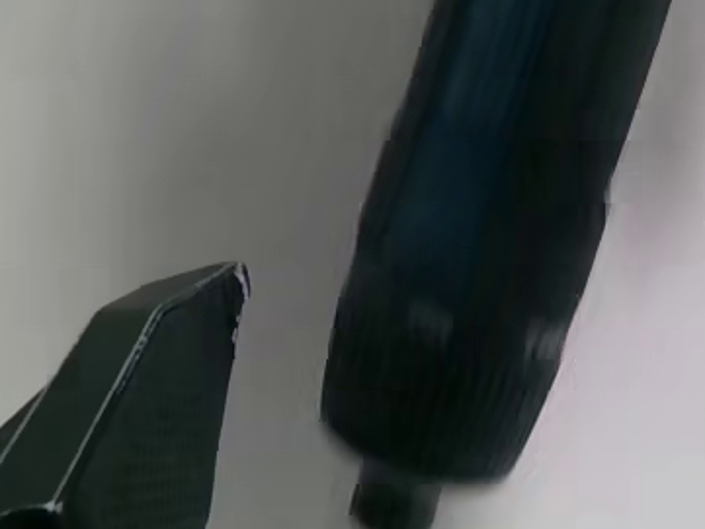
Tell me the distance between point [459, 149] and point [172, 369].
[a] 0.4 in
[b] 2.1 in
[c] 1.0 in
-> b
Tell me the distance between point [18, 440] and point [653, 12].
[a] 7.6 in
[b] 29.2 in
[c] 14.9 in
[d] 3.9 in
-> d
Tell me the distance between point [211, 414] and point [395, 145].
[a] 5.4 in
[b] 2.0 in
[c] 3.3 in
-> b
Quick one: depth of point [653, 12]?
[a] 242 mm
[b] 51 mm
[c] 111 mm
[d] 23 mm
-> c
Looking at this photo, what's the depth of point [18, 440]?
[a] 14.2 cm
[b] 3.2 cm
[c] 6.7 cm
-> c
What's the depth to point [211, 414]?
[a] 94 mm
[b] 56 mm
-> a
